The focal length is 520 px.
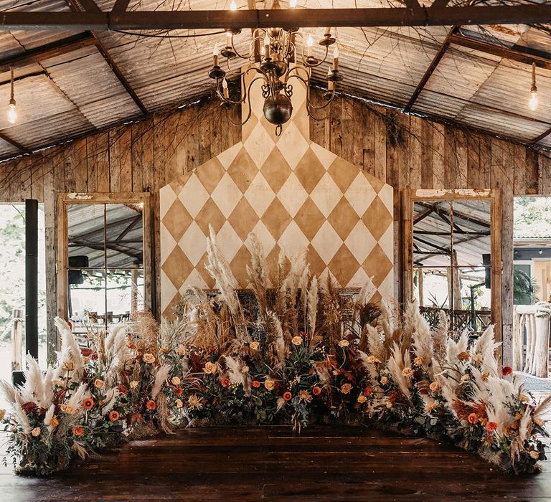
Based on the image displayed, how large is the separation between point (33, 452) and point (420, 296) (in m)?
3.64

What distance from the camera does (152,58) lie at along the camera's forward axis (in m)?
4.07

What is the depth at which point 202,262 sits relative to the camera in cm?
485

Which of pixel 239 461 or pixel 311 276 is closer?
pixel 239 461

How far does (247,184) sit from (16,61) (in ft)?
6.98

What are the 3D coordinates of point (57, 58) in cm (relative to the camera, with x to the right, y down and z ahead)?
(-152, -134, 360)

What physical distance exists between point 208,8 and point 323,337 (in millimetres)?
2506

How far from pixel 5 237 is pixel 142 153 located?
872 cm

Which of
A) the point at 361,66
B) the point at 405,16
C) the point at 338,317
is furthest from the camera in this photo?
the point at 361,66

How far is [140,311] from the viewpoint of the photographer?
10.4 feet

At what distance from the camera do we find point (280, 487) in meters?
2.26

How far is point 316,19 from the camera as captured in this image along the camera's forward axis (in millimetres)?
2369

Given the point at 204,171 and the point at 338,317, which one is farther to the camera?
the point at 204,171

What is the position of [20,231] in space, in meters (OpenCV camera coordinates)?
(-6.10, -0.47, 12.37)

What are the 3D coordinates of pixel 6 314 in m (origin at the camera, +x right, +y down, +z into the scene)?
(-6.52, 1.54, 12.52)

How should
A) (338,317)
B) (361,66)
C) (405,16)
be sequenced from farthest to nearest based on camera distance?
(361,66) > (338,317) > (405,16)

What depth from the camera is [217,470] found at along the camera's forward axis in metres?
2.46

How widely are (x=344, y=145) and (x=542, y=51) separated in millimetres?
2046

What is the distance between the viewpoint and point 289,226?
190 inches

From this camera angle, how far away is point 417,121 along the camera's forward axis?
201 inches

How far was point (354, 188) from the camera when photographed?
484cm

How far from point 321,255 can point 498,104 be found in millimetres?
1974

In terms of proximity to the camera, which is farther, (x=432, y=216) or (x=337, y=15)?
(x=432, y=216)
